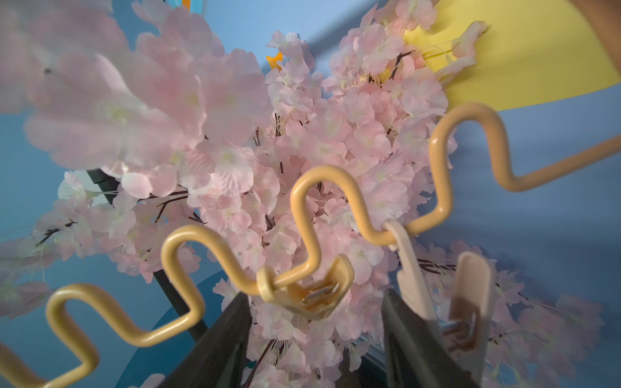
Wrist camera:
Between pixel 564,254 and pixel 77,134, the one closer to the camera is pixel 77,134.
Pixel 227,156 lies at roughly 13 cm from the camera.
The distance separating pixel 77,134 and pixel 208,144 is roughly 5 cm.
The camera is separated from pixel 136,91 by 8 cm.
